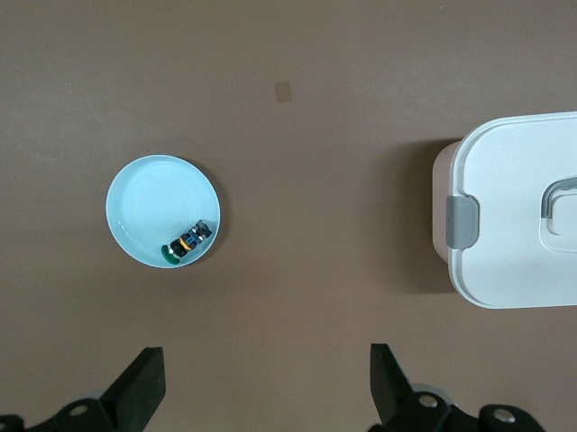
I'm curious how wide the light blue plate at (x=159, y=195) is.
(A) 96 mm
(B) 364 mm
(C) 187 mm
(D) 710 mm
C
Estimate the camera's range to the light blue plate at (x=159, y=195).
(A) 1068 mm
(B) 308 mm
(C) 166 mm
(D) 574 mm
D
